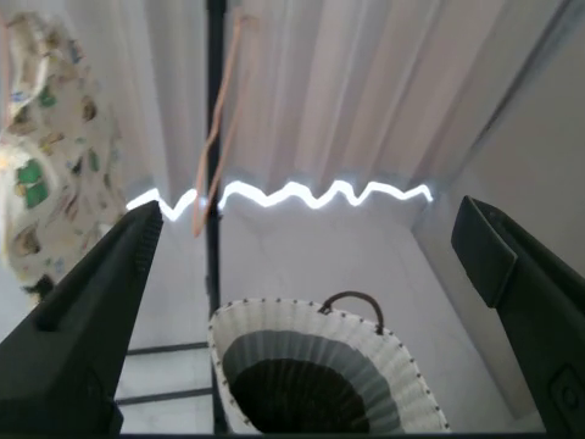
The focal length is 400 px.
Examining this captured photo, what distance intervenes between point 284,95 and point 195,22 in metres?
0.34

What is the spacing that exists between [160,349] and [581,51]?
1.46 m

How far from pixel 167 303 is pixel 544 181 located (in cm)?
122.9

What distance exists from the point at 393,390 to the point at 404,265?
27.94 inches

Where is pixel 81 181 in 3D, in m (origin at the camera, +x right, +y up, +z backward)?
(-0.266, 0.049, -0.484)

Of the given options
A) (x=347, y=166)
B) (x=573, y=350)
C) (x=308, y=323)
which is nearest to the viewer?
(x=573, y=350)

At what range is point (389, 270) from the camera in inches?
60.87

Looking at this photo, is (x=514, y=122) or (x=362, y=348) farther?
(x=514, y=122)

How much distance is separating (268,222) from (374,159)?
0.48 m

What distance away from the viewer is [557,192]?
1126 millimetres

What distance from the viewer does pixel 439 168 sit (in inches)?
64.70

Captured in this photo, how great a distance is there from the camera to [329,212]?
1.64m

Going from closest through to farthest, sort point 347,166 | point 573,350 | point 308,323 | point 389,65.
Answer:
point 573,350 → point 308,323 → point 389,65 → point 347,166

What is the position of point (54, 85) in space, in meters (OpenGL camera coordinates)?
(-0.272, 0.152, -0.435)

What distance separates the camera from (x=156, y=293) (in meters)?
1.32

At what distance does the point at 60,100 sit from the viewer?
1.466ft

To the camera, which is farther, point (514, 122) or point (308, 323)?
point (514, 122)

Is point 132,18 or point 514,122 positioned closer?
point 132,18

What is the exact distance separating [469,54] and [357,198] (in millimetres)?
687

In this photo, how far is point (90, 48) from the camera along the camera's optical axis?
1.03m

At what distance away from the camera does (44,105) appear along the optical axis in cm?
42.2

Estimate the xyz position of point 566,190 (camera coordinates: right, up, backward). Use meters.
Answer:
(0.755, 0.080, -1.102)

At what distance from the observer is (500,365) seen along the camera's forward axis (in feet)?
4.30
